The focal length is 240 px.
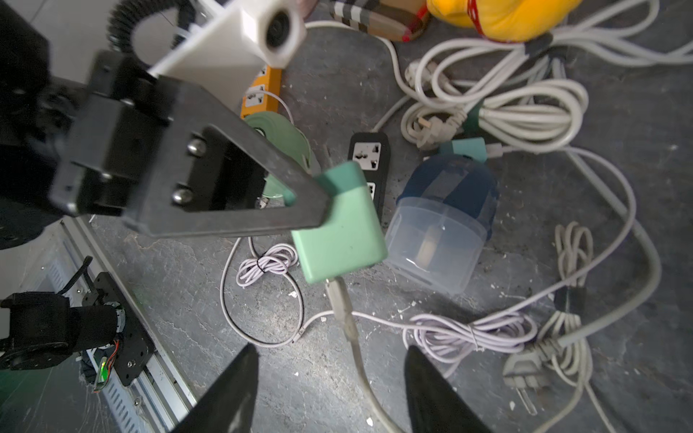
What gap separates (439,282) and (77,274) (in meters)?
0.53

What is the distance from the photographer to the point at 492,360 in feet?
0.81

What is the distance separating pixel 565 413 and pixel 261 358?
319 mm

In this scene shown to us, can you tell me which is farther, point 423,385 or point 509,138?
point 509,138

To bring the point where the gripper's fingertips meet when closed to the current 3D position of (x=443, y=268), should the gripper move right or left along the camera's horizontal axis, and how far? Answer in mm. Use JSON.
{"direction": "right", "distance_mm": 91}

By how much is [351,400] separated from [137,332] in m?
0.36

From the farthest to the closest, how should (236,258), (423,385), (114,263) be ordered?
(114,263)
(236,258)
(423,385)

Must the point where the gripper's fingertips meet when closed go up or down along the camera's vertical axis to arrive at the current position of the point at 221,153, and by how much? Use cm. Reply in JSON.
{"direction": "up", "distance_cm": 7.8}

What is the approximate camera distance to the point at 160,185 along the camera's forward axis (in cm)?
10.3

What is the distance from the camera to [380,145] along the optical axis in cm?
30.2

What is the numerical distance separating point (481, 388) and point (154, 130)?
1.094 ft

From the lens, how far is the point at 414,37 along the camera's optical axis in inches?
12.92

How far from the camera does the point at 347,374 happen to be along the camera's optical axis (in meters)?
0.29

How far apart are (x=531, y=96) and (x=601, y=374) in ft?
0.87

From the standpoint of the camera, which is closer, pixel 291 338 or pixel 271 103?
pixel 291 338

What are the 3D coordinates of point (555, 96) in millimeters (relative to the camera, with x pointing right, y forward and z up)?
(205, 224, 104)

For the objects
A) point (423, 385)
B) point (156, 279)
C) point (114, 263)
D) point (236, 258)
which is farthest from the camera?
point (114, 263)

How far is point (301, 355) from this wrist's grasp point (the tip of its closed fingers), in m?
0.25

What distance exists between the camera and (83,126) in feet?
0.31

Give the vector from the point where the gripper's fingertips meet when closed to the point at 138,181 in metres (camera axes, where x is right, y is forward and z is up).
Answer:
(-0.086, 0.011, 0.065)

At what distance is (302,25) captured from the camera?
0.14m

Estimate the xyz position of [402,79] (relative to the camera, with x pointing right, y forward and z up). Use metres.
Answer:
(0.098, 0.342, 0.181)

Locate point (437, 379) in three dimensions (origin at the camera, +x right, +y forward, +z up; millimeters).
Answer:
(31, 73, -46)

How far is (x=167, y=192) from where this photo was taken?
0.340ft

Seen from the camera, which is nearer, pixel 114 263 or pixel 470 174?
pixel 470 174

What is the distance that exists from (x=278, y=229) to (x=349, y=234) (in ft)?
0.10

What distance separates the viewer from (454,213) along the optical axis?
0.20 m
